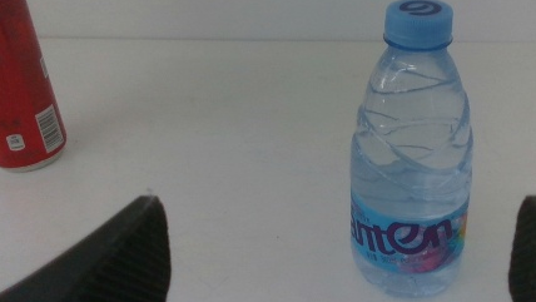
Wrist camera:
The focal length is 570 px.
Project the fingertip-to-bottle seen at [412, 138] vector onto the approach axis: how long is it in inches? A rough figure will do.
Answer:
5
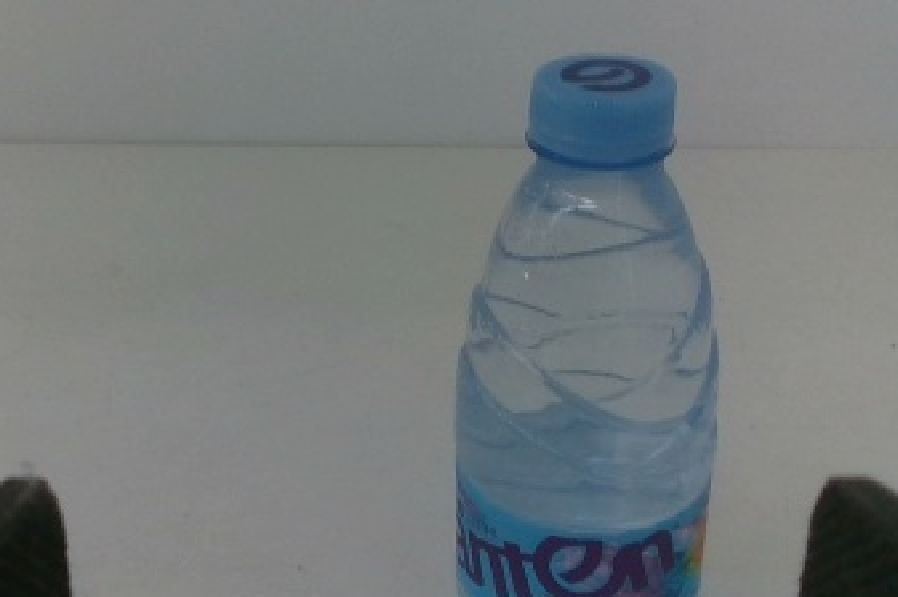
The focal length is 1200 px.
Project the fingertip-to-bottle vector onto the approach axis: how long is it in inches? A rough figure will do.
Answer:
5
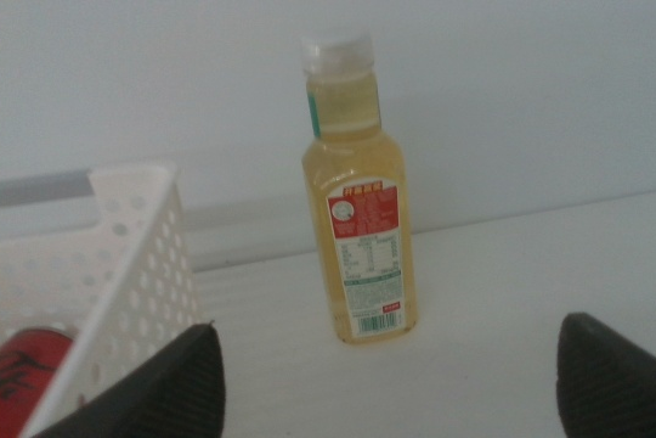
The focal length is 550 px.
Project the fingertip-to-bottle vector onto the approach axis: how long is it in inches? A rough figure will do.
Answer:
8
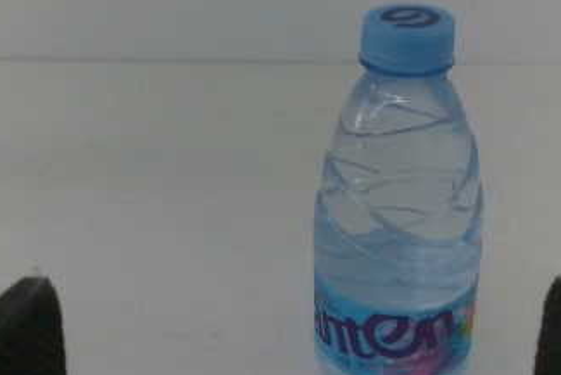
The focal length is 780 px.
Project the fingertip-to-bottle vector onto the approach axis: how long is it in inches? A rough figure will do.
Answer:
5
